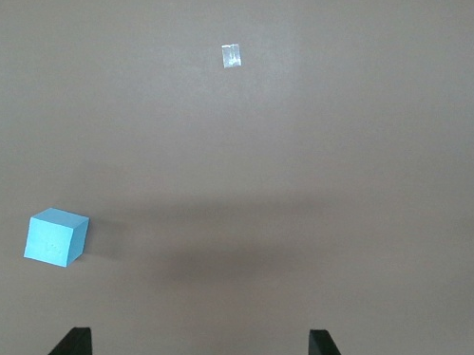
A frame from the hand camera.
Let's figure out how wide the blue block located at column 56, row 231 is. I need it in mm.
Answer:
80mm
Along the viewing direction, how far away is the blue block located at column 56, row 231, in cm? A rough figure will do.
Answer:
51cm
